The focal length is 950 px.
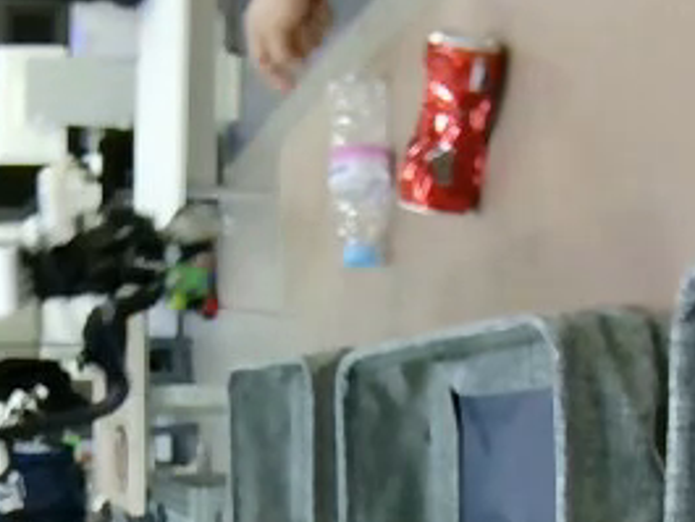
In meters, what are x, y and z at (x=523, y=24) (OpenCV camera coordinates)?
(0.120, -0.160, 0.633)

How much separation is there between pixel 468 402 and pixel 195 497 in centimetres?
176.5

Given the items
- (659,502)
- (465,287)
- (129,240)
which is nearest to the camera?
(659,502)

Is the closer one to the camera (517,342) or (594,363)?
(594,363)

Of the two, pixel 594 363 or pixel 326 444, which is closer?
pixel 594 363

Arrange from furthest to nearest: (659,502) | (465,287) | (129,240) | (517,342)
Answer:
(129,240), (465,287), (517,342), (659,502)

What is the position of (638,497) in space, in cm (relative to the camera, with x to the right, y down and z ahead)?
(14.4, 11.0, 44.6)

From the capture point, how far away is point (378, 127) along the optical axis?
841 millimetres

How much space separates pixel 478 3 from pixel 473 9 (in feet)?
0.035

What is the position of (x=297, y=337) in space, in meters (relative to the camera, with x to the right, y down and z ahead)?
(-0.056, 0.085, 1.088)

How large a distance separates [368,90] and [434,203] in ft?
0.680

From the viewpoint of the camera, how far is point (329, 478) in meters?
0.752

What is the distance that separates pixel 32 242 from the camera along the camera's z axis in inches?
34.44

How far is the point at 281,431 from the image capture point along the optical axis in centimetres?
102.9

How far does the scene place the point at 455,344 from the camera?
0.599 metres

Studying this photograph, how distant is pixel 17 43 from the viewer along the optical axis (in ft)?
18.612

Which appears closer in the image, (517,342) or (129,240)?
(517,342)

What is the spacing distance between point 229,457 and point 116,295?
217mm

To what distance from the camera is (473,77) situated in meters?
0.642

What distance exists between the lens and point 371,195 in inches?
32.38

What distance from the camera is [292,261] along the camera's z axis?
1112 mm

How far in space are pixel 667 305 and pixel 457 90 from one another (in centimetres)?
23.2

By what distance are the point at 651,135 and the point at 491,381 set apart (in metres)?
0.212
